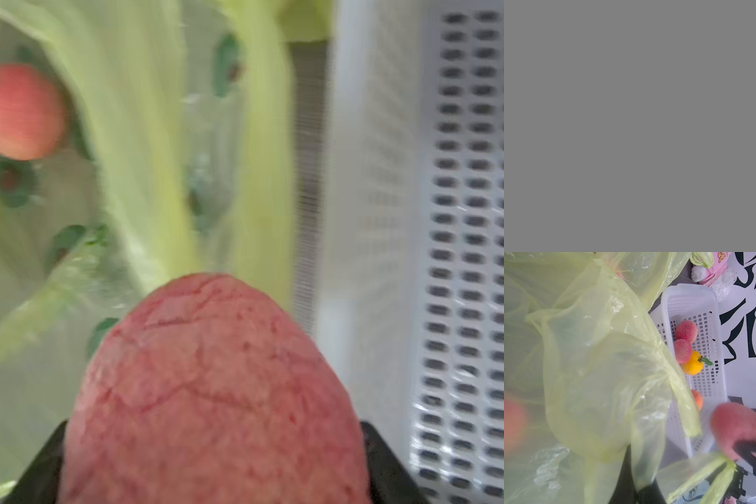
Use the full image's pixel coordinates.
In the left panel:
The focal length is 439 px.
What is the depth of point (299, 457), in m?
0.067
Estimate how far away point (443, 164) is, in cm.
24.7
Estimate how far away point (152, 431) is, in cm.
6.7
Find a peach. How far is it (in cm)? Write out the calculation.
Location: (216, 408)
Edge pixels: (67, 427), (360, 427)
Apparent size = 360 − 67 = 293 px
Physical size ≈ 5.0 cm
Depth = focal length × physical size / apparent size = 439 × 5.0 / 293 = 7.5 cm
